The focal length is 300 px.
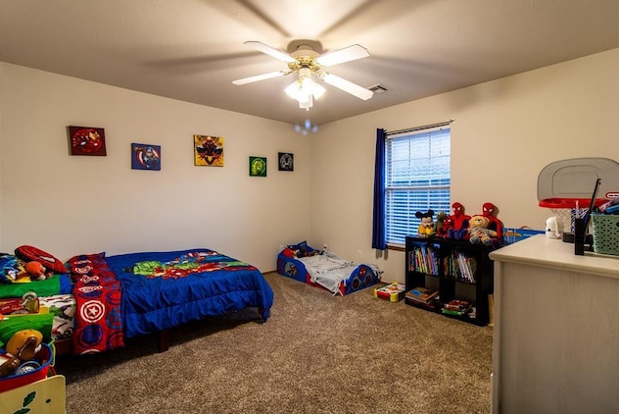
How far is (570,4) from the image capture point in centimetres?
179

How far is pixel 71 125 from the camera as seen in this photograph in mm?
2986

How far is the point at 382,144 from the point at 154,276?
9.79 feet

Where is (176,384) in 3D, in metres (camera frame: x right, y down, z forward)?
(-0.85, 1.13, 1.92)

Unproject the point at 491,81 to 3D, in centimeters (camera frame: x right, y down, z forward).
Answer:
(183, -126, 303)

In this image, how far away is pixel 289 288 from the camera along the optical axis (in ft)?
12.5

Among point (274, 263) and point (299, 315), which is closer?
point (299, 315)

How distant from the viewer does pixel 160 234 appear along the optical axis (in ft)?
11.8

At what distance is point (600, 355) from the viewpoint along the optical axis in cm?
94

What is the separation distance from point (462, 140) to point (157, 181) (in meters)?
3.50

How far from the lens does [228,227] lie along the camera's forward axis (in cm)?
417

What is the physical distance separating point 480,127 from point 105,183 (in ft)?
13.1

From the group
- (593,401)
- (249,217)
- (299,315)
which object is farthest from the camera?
(249,217)

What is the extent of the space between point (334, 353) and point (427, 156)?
2.52 m

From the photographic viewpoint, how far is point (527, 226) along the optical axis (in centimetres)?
285

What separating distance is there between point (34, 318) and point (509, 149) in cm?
380

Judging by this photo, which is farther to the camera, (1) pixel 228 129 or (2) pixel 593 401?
(1) pixel 228 129

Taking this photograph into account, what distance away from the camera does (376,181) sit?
13.0ft

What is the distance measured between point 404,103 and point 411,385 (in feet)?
10.1

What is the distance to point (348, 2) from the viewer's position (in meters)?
1.80

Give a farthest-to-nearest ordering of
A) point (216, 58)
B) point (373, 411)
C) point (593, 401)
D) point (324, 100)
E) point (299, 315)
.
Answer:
point (324, 100) > point (299, 315) > point (216, 58) > point (373, 411) > point (593, 401)

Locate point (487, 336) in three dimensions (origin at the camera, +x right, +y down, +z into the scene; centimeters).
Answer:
(149, 109, 252)

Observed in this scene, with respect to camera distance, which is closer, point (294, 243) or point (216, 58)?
point (216, 58)
